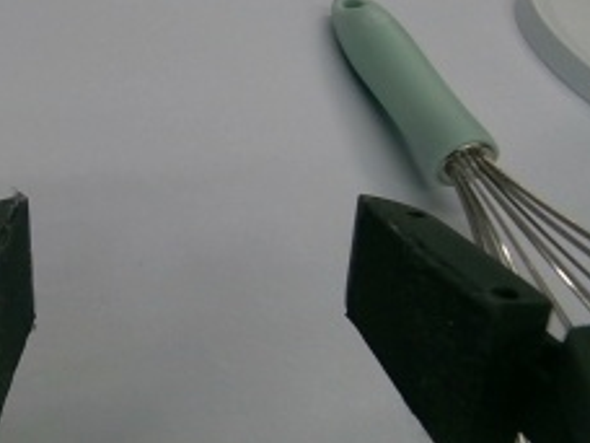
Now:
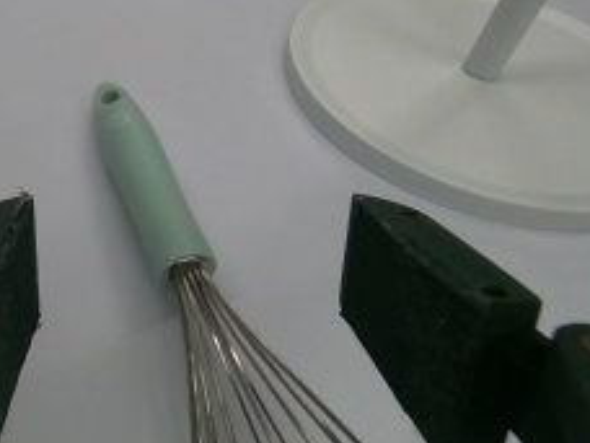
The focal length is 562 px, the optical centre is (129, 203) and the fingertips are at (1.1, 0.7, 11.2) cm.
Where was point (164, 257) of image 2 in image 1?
[439, 145]
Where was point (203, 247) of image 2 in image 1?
[483, 135]
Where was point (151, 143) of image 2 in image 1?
[408, 44]
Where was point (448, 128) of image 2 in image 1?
out of view
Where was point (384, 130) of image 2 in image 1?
out of view
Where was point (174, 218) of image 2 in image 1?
[444, 110]
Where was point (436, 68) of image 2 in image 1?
out of view
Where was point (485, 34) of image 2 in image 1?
out of view
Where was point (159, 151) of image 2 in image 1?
[416, 53]
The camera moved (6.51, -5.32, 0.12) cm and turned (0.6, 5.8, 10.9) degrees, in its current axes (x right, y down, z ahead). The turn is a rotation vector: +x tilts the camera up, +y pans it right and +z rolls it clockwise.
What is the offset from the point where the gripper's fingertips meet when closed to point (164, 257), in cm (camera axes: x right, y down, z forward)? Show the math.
Match in image 1: (439, 145)
Lens distortion: small
Corrected for the turn = (439, 145) rotated by (-0.6, -5.8, -10.9) degrees = (354, 104)
Disparity in x = 354 - 164 = 190 px
Pixels from centre = 354 - 129 = 225 px
Depth = (focal length × move right - pixels from centre × move ahead) / disparity = (562 × 6.51 - 225 × 0.12) / 190 = (3658.62 - 27) / 190 = 3631.62 / 190 = 19.1 cm
Right of the camera = (x - centre x) × depth / focal length = (164 - 129) × 19.1 / 562 = 1.2 cm
Down from the camera = (y - centre y) × depth / focal length = (257 - 203) × 19.1 / 562 = 1.8 cm
From the fingertips = (right, down, depth) - fingertips = (1.2, 1.8, 19.1) - (1.1, 0.7, 11.2) = (0.1, 1.1, 7.9) cm
Would closing now pinch that exact spot? no
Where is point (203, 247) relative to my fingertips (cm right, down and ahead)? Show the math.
Match in image 1: (483, 135)
Lens distortion: small
Corrected for the turn = (483, 135) rotated by (-0.6, -5.8, -10.9) degrees = (391, 88)
Disparity in x = 391 - 203 = 188 px
Pixels from centre = 391 - 129 = 262 px
Depth = (focal length × move right - pixels from centre × move ahead) / disparity = (562 × 6.51 - 262 × 0.12) / 188 = (3658.62 - 31.44) / 188 = 3627.18 / 188 = 19.3 cm
Right of the camera = (x - centre x) × depth / focal length = (203 - 129) × 19.3 / 562 = 2.5 cm
Down from the camera = (y - centre y) × depth / focal length = (247 - 203) × 19.3 / 562 = 1.5 cm
From the fingertips = (right, down, depth) - fingertips = (2.5, 1.5, 19.3) - (1.1, 0.7, 11.2) = (1.4, 0.8, 8.1) cm
Would closing now pinch that exact spot? no
